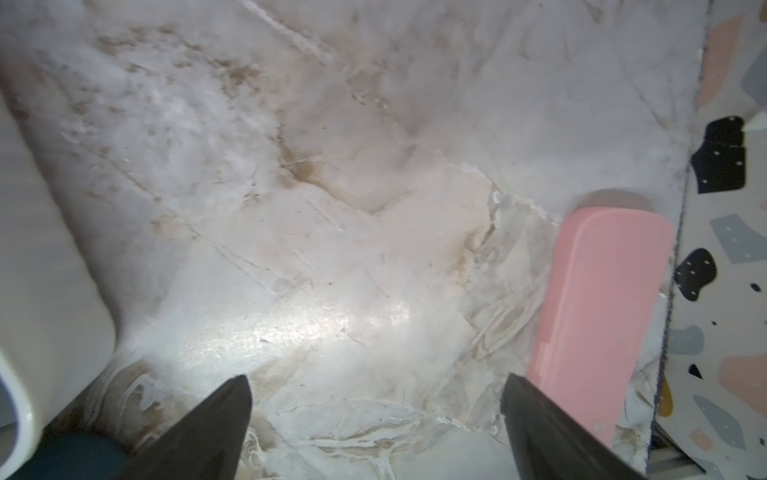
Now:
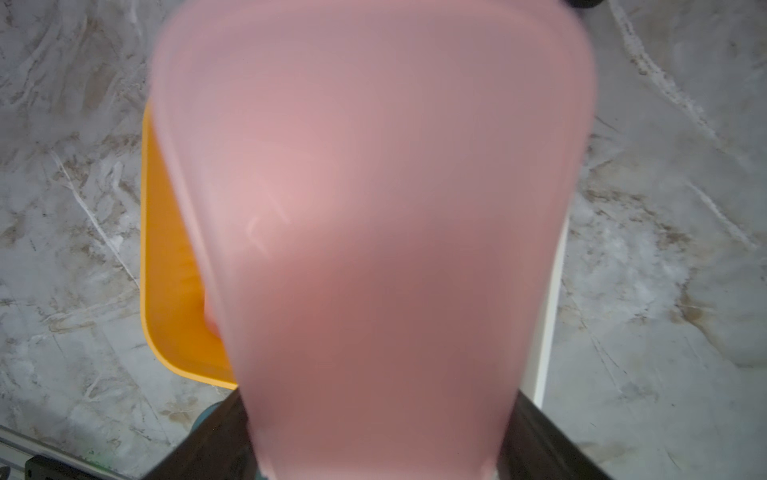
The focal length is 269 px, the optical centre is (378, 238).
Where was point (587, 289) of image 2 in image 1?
[175, 185]
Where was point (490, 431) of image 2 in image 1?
moved
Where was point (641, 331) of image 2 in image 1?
[261, 213]
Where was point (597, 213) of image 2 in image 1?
[130, 70]
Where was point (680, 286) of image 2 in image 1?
[275, 139]
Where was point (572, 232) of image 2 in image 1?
[113, 110]
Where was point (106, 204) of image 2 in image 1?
out of view
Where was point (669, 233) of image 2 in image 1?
[230, 70]
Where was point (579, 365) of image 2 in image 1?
[216, 282]
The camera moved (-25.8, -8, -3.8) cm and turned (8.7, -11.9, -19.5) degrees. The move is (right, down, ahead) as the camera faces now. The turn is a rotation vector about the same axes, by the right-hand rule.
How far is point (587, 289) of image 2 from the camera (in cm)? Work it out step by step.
Same point in image 1: (175, 185)
Lens distortion: small
Corrected for the turn = (175, 185) rotated by (-8.7, 11.9, 19.5) degrees = (273, 183)
Disparity in x = 273 − 587 = -314 px
Pixels from centre = 273 − 378 = -105 px
Depth = (focal length × move right − pixels from centre × move ahead) / disparity = (269 × (-25.8) − (-105) × (-3.8)) / (-314) = (-6940.2 − 399) / (-314) = -7339.2 / (-314) = 23.4 cm
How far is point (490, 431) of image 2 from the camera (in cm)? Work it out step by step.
Same point in image 1: it moved, so can't triangulate
Estimated depth ≈ 7.1 cm
